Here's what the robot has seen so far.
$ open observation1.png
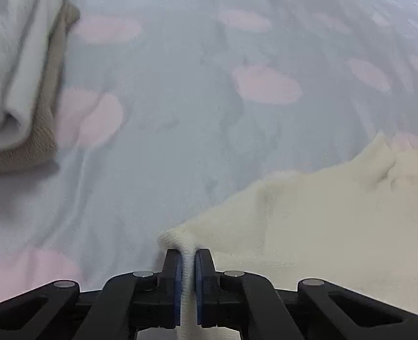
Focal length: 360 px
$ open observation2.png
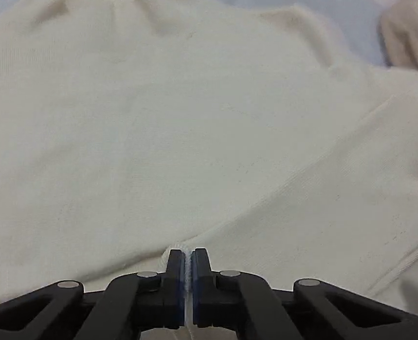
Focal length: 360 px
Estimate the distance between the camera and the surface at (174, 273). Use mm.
The depth is 113 mm.
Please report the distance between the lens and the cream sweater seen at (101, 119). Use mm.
Maybe 220 mm.
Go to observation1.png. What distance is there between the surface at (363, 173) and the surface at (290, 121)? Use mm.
I'd say 82 mm.
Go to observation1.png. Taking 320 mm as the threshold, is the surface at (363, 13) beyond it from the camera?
Yes
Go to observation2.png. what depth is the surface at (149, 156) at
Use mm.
Looks like 217 mm.
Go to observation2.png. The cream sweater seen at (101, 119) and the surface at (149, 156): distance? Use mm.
The distance is about 40 mm.
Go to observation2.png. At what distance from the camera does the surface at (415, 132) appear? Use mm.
Around 258 mm.
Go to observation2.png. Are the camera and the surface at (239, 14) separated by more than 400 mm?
No
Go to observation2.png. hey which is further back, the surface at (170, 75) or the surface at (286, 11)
The more distant is the surface at (286, 11).
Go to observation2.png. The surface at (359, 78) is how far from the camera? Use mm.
292 mm, roughly.
